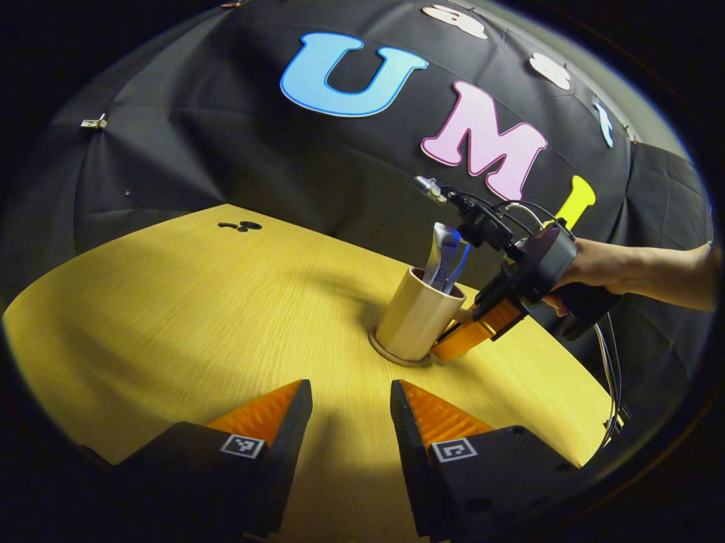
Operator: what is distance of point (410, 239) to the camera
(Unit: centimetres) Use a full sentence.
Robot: The distance from the camera to point (410, 239) is 67 centimetres.
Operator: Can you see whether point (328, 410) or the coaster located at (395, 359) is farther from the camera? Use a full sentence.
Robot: Checking point (328, 410) against the coaster located at (395, 359), the farther from the camera turns out to be the coaster located at (395, 359).
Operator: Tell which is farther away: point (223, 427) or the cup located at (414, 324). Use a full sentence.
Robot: Given point (223, 427) and the cup located at (414, 324), the farther one from the lens is the cup located at (414, 324).
